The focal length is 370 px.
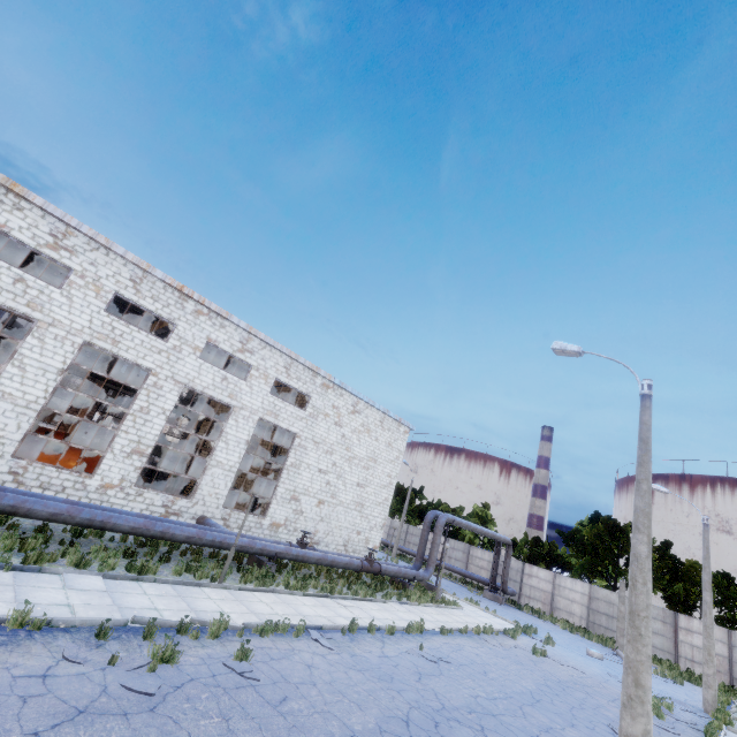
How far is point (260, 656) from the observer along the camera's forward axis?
895 cm

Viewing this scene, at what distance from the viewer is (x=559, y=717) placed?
11094 mm

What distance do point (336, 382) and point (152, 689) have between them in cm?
1938

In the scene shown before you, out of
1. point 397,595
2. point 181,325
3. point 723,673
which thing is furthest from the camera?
point 723,673

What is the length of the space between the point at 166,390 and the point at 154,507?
216 inches

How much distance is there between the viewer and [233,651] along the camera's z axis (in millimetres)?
8789

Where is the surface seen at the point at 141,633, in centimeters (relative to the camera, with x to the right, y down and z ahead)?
(-508, 593, 823)

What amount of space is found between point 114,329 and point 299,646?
48.6 feet

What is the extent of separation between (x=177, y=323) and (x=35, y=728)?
16.0 m

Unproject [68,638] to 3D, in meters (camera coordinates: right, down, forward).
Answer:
(-5.87, 5.29, 7.21)

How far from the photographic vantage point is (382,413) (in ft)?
94.0

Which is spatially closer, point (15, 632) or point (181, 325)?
point (15, 632)

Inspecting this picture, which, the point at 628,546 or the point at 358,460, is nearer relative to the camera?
the point at 358,460

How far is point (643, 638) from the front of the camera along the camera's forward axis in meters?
7.36

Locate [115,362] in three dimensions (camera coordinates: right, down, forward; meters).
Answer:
(-21.59, -0.54, 31.47)

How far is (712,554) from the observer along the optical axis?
71.2 meters

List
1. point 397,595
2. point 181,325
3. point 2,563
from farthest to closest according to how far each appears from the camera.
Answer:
point 397,595 → point 181,325 → point 2,563

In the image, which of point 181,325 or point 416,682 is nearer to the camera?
point 416,682

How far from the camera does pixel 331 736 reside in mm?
6816

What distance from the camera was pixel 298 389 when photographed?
76.4ft

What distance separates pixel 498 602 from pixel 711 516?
71.9m

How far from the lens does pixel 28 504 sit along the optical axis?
36.4 ft

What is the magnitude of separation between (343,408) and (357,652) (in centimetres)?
1588
